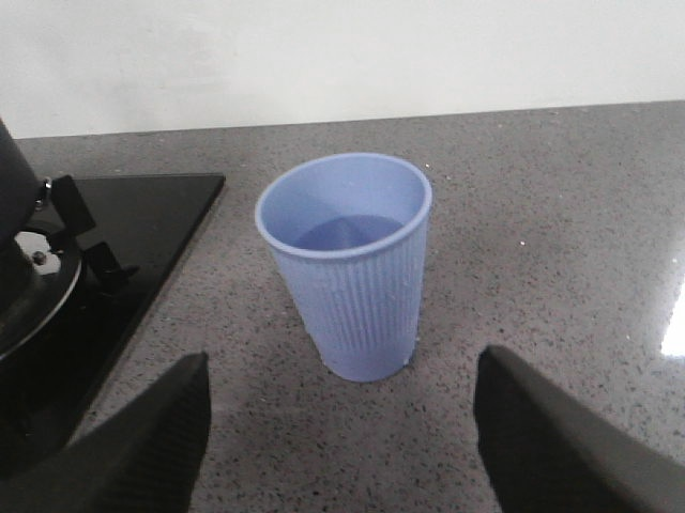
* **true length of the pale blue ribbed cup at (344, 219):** 0.116 metres
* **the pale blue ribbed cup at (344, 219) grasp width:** 0.072 metres
